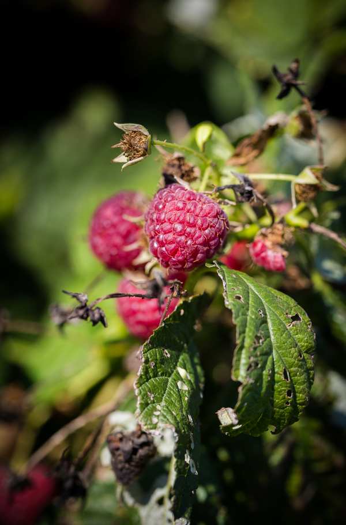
- Which object lies further away from the lens, the spot at (292,282) or the green leaf located at (266,357)?
- the spot at (292,282)
- Less than 5.2 centimeters from the camera: is that where the raspberry located at (184,227) is?
- no
- Which is farther away in this picture, the twig located at (81,421) or the spot at (205,242)?
- the twig located at (81,421)
- Which is the closer of the two, the spot at (180,244) or the spot at (324,419)?
- the spot at (180,244)
- Distance from the green leaf located at (266,357) to the twig located at (81,421)?
- 6.7 centimeters
- The raspberry located at (184,227) from the spot at (205,242), distance?
- 0.6 centimeters
